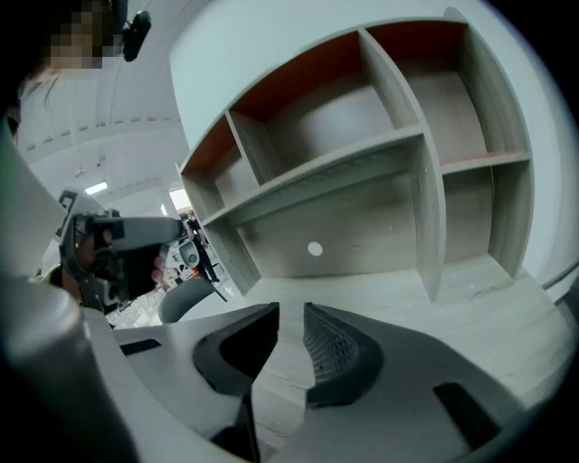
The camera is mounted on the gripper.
Query: Estimate how far from the lens the spot at pixel (412, 213) is.
Result: 269 mm
Query: Distance of the spot at pixel (394, 269) from the lens?
Result: 342 mm
Query: The spot at pixel (168, 189) or the spot at pixel (400, 152), which one's closer?
Result: the spot at pixel (400, 152)
